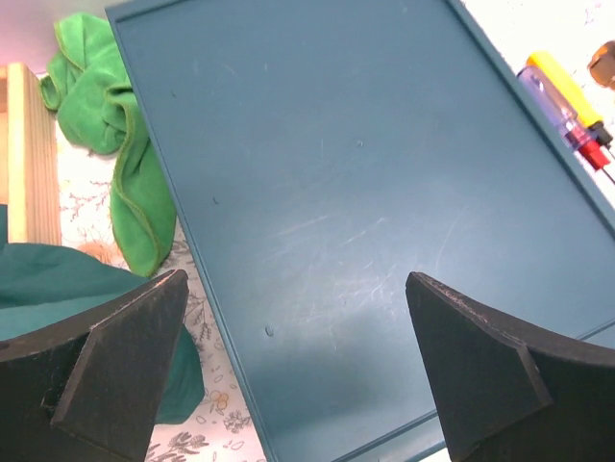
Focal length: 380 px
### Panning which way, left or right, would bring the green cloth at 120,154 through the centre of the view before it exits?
Left

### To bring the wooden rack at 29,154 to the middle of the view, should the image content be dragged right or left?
Right

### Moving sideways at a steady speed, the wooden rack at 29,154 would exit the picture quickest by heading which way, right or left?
Left

